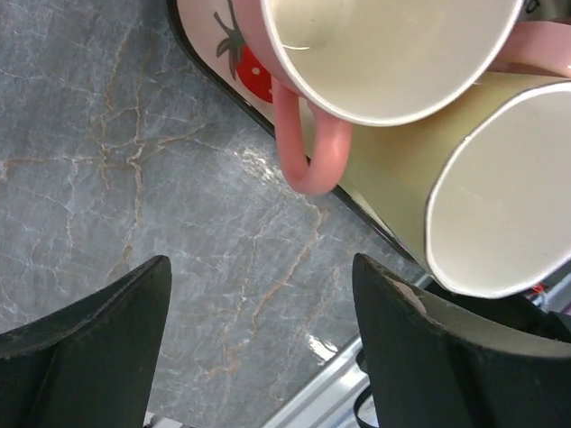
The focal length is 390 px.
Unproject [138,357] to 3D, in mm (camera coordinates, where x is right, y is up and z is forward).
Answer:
(-41, -40, 107)

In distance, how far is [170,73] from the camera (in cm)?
19.9

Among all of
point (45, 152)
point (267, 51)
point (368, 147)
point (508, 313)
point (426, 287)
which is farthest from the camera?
point (426, 287)

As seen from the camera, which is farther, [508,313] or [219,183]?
[508,313]

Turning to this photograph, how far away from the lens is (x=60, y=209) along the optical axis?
8.44 inches

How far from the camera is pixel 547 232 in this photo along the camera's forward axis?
0.539 feet

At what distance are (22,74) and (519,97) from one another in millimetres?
211

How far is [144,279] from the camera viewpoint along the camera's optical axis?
4.44 inches

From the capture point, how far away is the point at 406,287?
4.27 inches

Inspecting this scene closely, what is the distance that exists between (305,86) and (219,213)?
142mm

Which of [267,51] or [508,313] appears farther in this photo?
[508,313]

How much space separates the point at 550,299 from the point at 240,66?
342 mm

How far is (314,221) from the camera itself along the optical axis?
0.860ft

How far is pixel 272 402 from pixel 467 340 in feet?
0.973

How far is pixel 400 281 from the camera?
0.116 metres

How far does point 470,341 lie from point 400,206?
8.2 centimetres

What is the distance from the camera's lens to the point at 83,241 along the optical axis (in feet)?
0.741

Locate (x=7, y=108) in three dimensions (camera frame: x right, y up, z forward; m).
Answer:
(-0.139, 0.053, 0.186)

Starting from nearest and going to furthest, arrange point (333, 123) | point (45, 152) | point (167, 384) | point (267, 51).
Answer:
1. point (267, 51)
2. point (333, 123)
3. point (45, 152)
4. point (167, 384)

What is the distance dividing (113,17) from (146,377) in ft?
0.537

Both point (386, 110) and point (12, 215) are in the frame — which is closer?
point (386, 110)

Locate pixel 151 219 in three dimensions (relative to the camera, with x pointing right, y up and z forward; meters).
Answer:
(-0.081, -0.003, 0.231)

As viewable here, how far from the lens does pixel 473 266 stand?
0.158m
